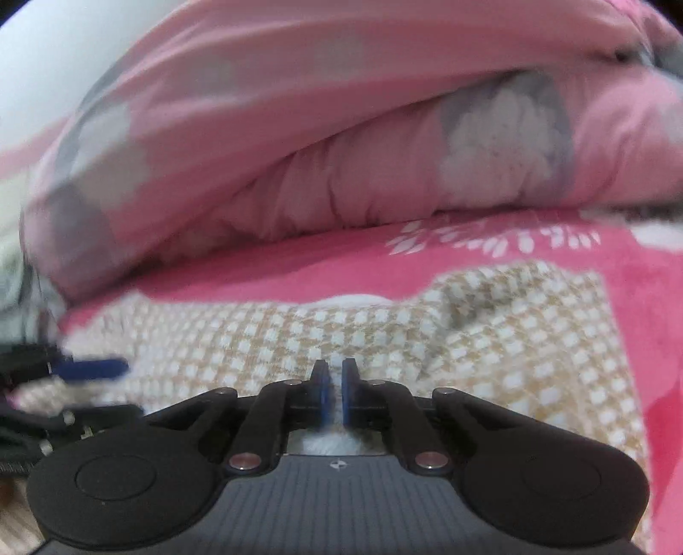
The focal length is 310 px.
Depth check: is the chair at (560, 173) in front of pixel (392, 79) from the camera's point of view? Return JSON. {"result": null}
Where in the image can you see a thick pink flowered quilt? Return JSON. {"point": [342, 128]}
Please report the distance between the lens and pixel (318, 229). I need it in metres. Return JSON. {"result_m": 0.344}
